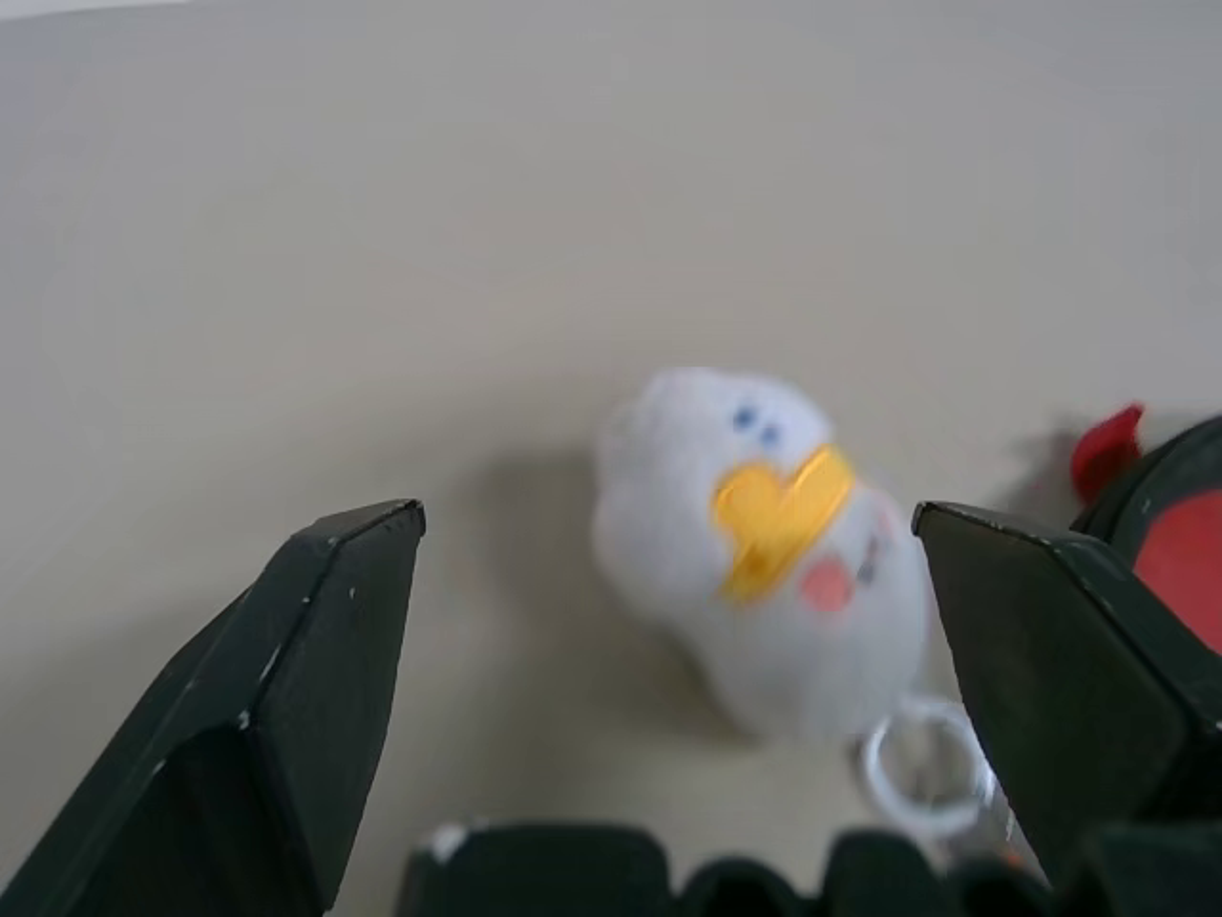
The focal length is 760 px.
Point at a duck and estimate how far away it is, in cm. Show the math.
Location: (764, 543)
Edge pixels: (624, 405), (902, 695)
Size in the image = sqrt((902 - 624)^2 + (695 - 405)^2) = 402 px
Actual size ≈ 7.0 cm
Depth = focal length * actual size / size in the image = 760 * 7.0 / 402 = 13.2 cm
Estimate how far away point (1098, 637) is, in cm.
6.7
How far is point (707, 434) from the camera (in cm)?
13.2
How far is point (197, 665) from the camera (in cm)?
6.3
